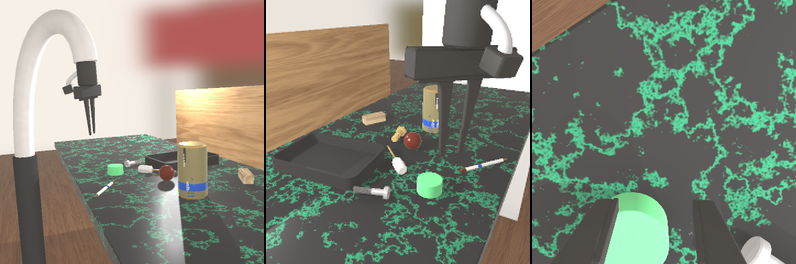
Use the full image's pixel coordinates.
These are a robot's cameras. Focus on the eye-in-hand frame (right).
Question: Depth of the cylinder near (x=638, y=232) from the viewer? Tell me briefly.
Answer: 247 mm or so.

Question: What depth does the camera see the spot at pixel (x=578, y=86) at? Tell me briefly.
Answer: Estimated at 248 mm.

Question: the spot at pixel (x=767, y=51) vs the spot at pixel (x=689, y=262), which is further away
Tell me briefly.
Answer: The spot at pixel (x=689, y=262), I'd say.

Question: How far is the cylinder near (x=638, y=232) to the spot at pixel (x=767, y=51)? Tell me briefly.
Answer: Close to 132 mm.

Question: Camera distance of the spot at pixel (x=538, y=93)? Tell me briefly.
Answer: Around 249 mm.

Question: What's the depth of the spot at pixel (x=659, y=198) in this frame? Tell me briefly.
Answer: 270 mm from the camera.

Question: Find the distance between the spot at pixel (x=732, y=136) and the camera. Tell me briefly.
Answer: 260 mm.

